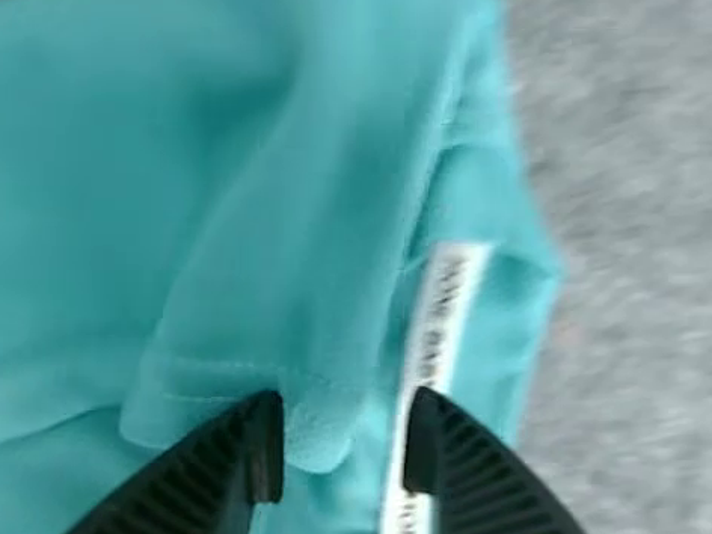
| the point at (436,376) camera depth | 13 centimetres |
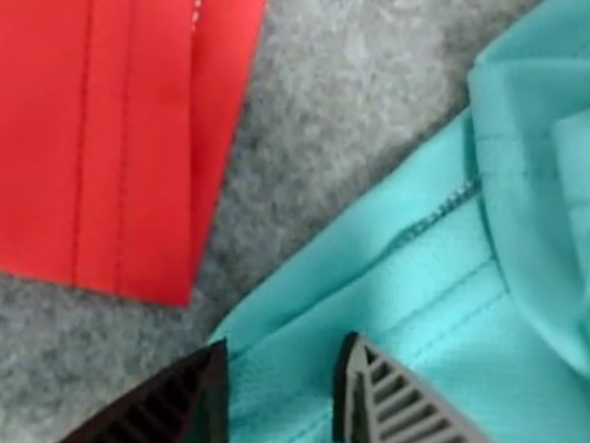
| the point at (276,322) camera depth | 13 centimetres |
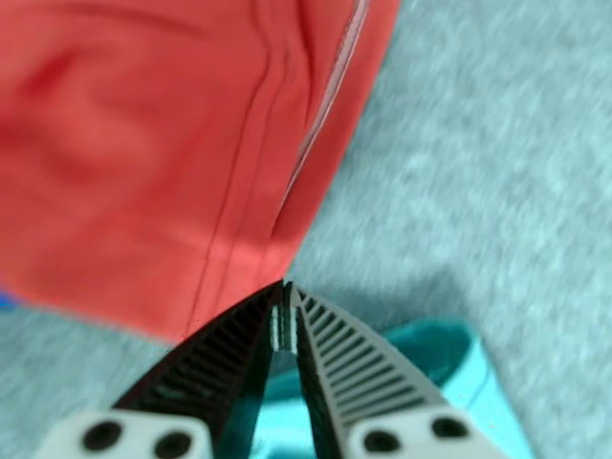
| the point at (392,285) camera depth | 16 centimetres |
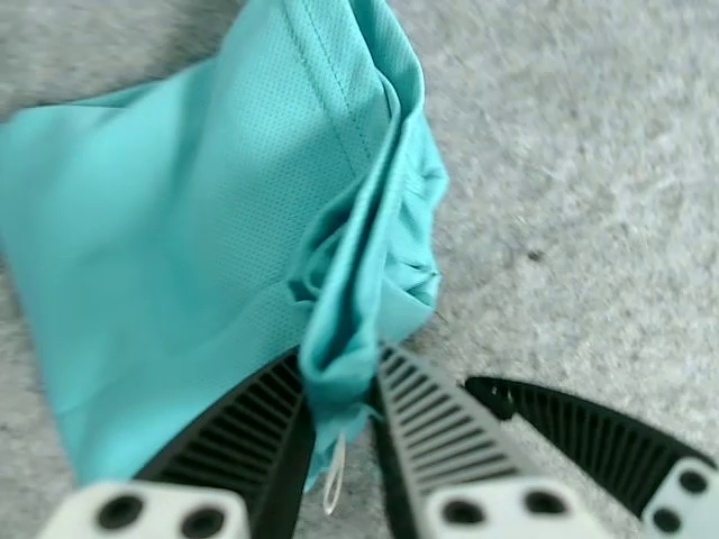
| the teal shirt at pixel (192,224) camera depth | 17 centimetres |
